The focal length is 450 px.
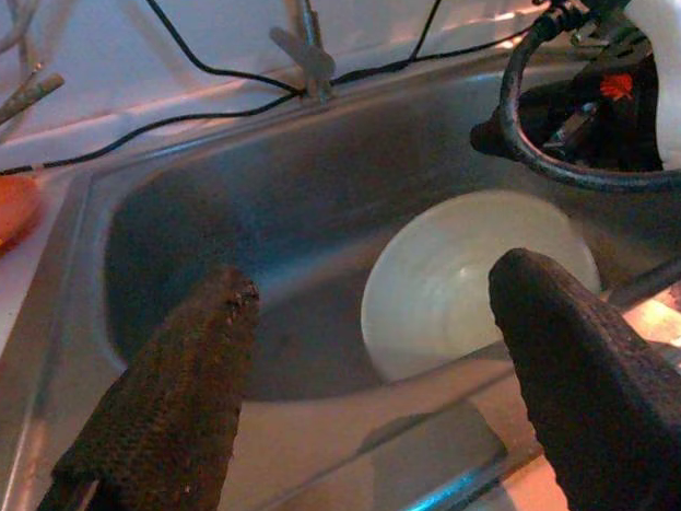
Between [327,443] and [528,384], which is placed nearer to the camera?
[528,384]

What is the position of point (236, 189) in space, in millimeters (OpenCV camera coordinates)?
(-105, -66, 442)

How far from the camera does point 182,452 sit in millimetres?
62

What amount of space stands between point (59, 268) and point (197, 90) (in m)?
0.301

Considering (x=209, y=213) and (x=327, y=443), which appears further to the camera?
(x=209, y=213)

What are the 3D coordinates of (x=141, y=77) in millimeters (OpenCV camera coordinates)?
(-212, -190, 463)

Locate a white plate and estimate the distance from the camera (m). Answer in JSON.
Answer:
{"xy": [469, 277], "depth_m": 0.328}

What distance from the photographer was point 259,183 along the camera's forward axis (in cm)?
45.2

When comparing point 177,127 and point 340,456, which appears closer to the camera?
point 340,456

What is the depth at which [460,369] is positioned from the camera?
5.32 inches

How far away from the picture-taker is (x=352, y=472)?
0.370ft

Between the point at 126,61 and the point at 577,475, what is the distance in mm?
521

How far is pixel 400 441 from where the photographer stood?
117 millimetres

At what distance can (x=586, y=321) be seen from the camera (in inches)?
2.76

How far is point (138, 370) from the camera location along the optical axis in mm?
67

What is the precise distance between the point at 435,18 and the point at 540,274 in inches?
23.17

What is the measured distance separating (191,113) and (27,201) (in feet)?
0.672

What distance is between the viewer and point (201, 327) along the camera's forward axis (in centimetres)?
7.5
